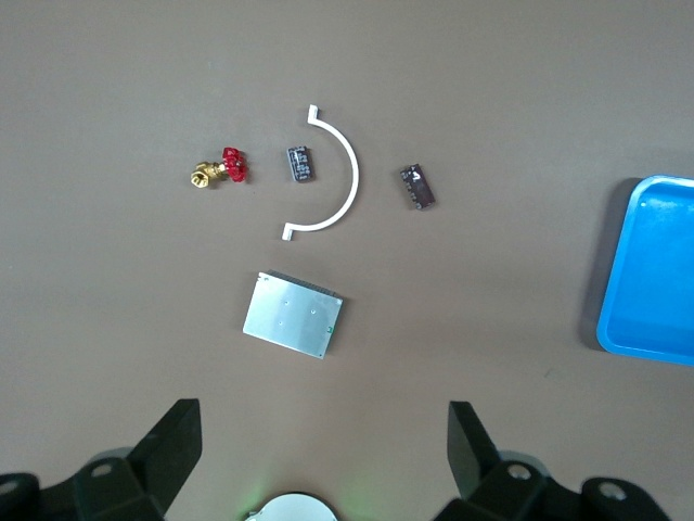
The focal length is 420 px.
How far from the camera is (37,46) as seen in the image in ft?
2.044

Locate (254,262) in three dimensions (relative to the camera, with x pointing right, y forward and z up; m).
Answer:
(-0.150, 0.658, 0.005)

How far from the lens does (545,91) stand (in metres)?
0.597

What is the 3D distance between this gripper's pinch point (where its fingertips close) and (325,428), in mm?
571

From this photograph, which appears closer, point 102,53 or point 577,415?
point 102,53

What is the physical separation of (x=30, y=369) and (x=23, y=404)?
67 mm

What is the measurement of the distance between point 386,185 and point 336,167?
0.079 meters

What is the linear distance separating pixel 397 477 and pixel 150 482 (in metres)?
0.671

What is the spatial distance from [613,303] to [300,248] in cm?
48.5

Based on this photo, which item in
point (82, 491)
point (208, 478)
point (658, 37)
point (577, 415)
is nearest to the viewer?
point (82, 491)

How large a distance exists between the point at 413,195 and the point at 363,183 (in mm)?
77

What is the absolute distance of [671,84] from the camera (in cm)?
58.7

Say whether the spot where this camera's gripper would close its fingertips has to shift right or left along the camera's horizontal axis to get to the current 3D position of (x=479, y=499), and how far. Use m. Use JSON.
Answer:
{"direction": "right", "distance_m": 0.038}

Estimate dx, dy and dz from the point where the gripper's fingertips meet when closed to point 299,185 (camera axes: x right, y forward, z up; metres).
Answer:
(-0.066, 0.471, 0.183)

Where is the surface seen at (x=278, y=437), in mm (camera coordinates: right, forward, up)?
(-121, 702, -290)

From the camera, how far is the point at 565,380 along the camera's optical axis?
66.1 cm

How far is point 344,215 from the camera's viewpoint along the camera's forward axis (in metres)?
0.639

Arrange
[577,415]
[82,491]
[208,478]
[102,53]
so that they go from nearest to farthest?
1. [82,491]
2. [102,53]
3. [577,415]
4. [208,478]

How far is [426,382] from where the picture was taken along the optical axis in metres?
0.673

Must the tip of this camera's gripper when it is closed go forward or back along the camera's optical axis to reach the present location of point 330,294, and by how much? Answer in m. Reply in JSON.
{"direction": "forward", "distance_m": 0.467}

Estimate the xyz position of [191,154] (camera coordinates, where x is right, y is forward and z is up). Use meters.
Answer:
(-0.242, 0.637, 0.168)

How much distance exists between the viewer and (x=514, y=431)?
2.224 feet

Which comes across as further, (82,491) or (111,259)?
(111,259)

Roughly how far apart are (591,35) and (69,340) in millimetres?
927

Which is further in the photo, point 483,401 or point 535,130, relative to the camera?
point 483,401

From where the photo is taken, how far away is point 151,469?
11.6cm

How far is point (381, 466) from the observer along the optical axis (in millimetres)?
701
